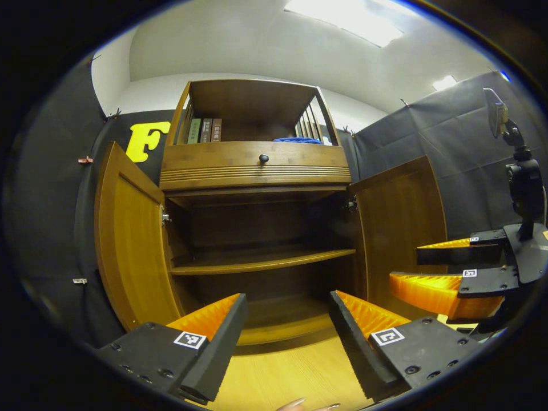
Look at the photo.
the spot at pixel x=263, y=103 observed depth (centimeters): 80.4
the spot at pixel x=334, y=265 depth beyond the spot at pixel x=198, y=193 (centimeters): 18.7
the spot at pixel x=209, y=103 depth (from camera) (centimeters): 74.5
